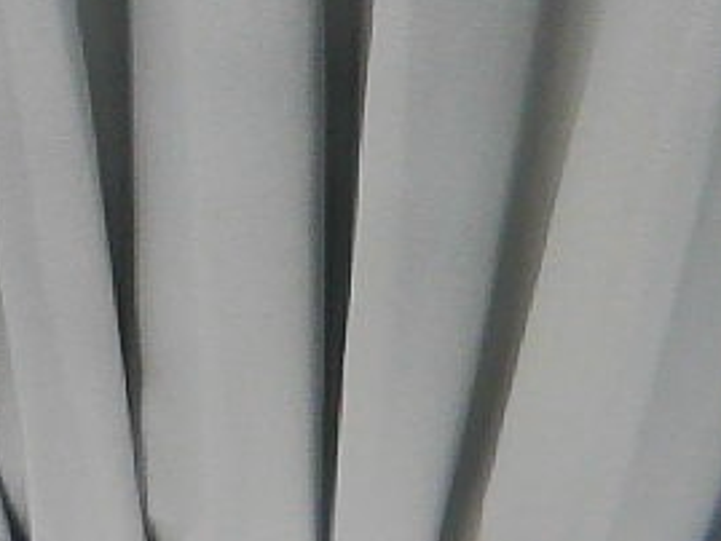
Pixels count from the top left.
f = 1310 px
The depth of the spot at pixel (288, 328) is 65.2 cm.
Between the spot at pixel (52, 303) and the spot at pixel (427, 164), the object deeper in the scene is the spot at pixel (52, 303).
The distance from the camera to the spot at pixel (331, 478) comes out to 71.6 cm.
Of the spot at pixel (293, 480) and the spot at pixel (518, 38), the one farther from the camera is the spot at pixel (293, 480).
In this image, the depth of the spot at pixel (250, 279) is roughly 63.8 cm.
